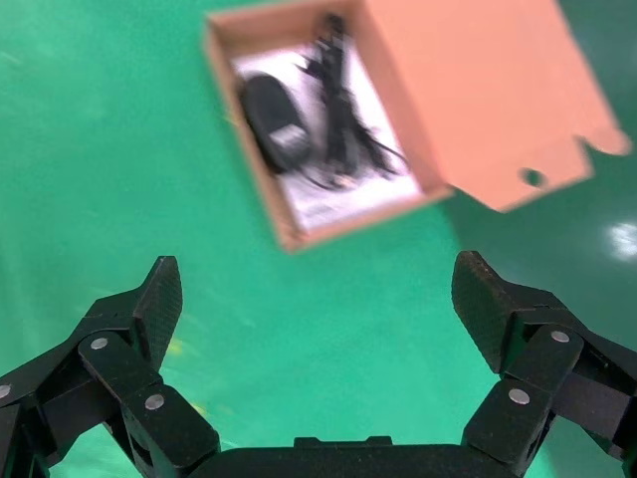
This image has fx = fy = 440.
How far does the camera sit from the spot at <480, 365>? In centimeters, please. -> It's 47.9 centimeters away.
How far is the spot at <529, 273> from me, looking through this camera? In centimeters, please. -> Roughly 53.1 centimeters from the viewpoint.
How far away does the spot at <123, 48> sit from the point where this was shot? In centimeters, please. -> That's 43.1 centimeters.
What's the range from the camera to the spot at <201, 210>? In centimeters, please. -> Roughly 41.9 centimeters from the viewpoint.
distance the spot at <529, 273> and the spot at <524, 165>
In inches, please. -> Around 5.1 inches.
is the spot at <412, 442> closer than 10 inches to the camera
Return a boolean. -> False
